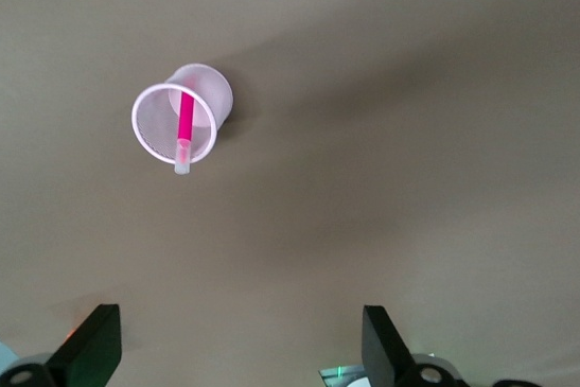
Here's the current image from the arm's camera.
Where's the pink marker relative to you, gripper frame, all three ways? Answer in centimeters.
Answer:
Left: 8.1 cm, then up: 6.2 cm, then forward: 28.2 cm
